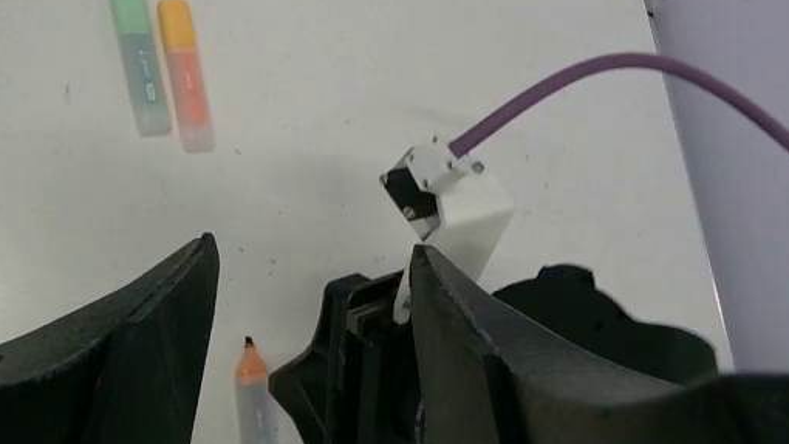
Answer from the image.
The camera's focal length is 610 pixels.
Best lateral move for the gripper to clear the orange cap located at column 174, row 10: right.
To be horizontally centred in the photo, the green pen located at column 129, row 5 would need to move right.
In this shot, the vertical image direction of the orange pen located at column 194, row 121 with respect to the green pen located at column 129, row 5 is down.
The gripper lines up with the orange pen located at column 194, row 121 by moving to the left.
